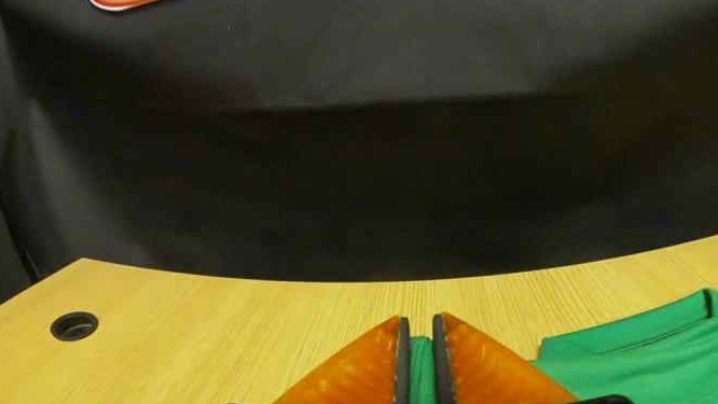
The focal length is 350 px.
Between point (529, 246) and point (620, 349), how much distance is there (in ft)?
0.378

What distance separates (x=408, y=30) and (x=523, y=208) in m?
0.158

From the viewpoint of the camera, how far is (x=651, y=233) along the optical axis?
0.700 feet

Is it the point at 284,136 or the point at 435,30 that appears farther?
the point at 284,136

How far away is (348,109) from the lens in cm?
20.9

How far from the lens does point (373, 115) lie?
209 mm

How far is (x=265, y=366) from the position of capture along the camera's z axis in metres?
0.168

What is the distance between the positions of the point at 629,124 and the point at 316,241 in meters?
0.252

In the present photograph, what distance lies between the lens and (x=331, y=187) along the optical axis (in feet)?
0.786

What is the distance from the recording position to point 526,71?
17.8 cm

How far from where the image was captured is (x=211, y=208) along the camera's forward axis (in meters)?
0.265

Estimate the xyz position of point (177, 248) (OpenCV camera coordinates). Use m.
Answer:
(-0.170, 0.054, 0.290)

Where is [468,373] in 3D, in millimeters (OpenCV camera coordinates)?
(30, 61, 90)

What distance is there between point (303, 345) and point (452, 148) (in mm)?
166

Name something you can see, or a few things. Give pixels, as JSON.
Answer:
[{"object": "pale wooden worktop", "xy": [179, 345]}]

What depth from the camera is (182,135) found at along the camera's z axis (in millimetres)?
246

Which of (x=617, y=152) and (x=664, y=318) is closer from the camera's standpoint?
(x=664, y=318)

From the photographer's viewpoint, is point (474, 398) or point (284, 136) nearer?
point (474, 398)
